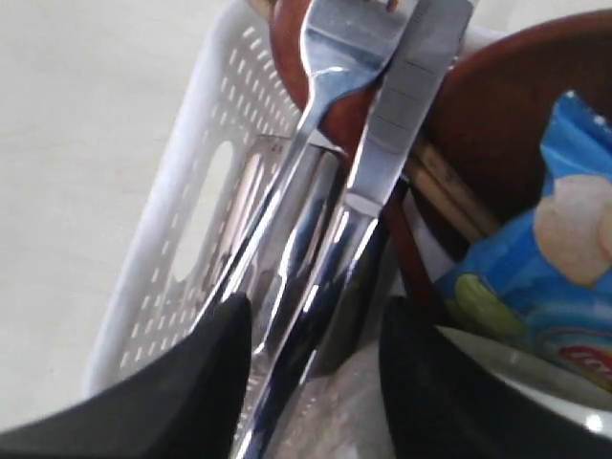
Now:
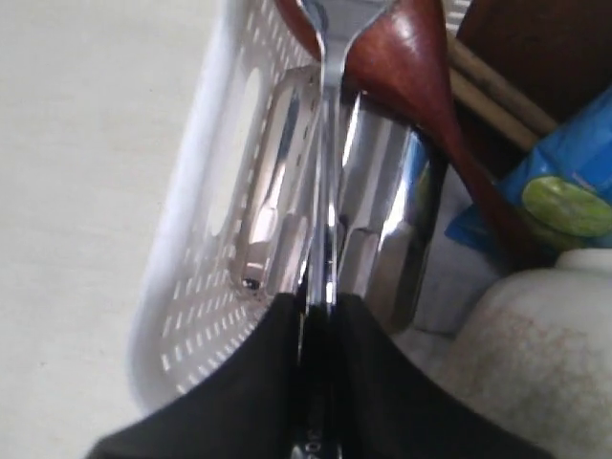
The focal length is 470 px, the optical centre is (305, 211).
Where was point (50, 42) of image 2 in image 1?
[81, 95]
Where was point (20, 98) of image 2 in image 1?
[54, 142]
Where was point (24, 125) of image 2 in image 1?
[55, 166]
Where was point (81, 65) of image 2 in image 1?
[105, 116]
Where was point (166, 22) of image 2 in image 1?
[178, 82]
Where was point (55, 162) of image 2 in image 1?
[79, 198]
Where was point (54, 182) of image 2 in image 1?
[76, 216]
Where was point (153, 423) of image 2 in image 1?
on the gripper
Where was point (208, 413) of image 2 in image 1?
on the gripper
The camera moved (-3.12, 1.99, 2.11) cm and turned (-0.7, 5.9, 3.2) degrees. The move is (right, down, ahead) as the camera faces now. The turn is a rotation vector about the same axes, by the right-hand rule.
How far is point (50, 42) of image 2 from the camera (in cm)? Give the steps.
In image 1: (81, 95)
Lens distortion: small
With the camera's turn undone = (81, 95) rotated by (0.7, -5.9, -3.2) degrees = (11, 97)
Parallax in y = 97 - 42 = 55 px
Pixels from centre = 97 - 211 = -114 px
Depth = (focal length × move down - pixels from centre × move ahead) / parallax = (470 × 1.99 - (-114) × 2.11) / 55 = (935.3 - (-240.54)) / 55 = 1175.84 / 55 = 21.4 cm
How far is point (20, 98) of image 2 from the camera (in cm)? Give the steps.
In image 1: (54, 142)
Lens distortion: small
With the camera's turn undone = (54, 142) rotated by (0.7, -5.9, -3.2) degrees = (-17, 148)
Parallax in y = 148 - 98 = 50 px
Pixels from centre = 148 - 211 = -63 px
Depth = (focal length × move down - pixels from centre × move ahead) / parallax = (470 × 1.99 - (-63) × 2.11) / 50 = (935.3 - (-132.93)) / 50 = 1068.23 / 50 = 21.4 cm
